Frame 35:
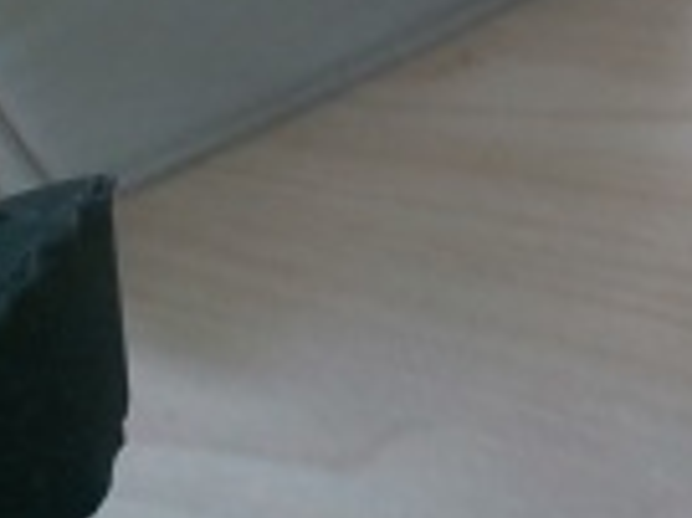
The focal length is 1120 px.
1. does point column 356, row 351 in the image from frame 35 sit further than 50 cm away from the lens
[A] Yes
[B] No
[B] No
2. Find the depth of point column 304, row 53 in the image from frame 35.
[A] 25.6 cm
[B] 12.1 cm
[A] 25.6 cm
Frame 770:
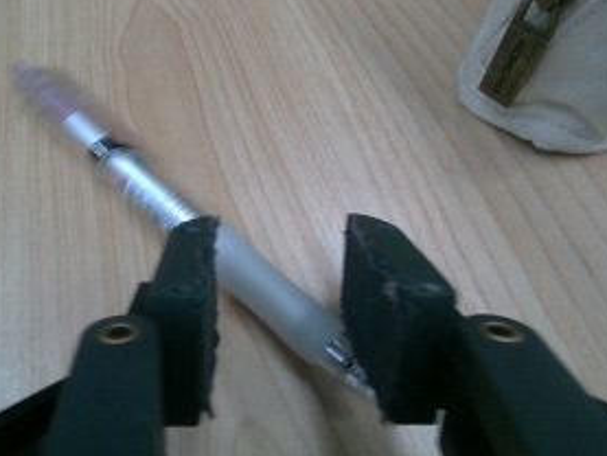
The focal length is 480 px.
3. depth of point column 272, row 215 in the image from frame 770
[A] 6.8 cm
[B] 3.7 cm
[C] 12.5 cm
[C] 12.5 cm
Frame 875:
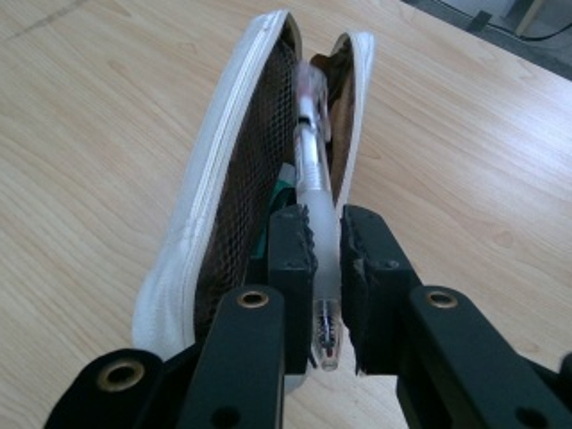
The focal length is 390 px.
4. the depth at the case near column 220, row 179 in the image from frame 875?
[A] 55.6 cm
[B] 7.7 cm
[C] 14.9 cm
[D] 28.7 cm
[C] 14.9 cm
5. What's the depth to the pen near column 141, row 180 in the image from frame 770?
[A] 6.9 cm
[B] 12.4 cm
[B] 12.4 cm
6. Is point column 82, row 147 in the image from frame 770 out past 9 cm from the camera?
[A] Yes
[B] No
[A] Yes
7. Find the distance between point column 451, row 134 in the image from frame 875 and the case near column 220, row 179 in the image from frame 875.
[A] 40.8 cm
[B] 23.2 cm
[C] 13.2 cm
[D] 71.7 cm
[B] 23.2 cm
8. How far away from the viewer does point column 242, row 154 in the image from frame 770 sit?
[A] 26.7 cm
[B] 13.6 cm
[B] 13.6 cm
